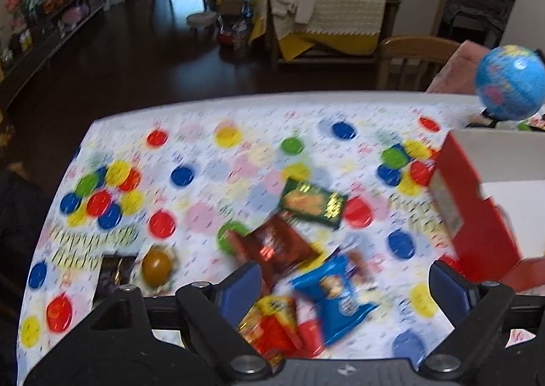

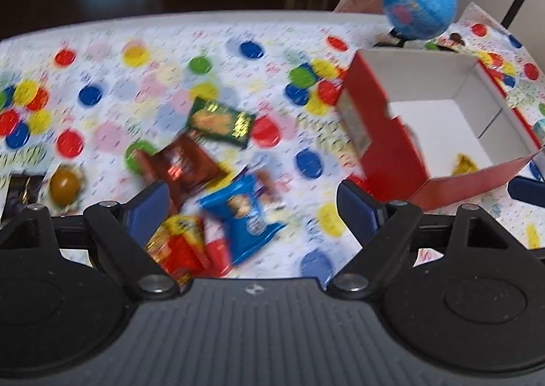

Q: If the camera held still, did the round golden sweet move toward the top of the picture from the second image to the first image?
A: No
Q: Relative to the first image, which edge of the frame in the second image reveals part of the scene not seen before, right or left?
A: Right
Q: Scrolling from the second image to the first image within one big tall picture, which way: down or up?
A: Up
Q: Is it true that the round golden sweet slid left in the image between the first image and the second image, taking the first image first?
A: Yes
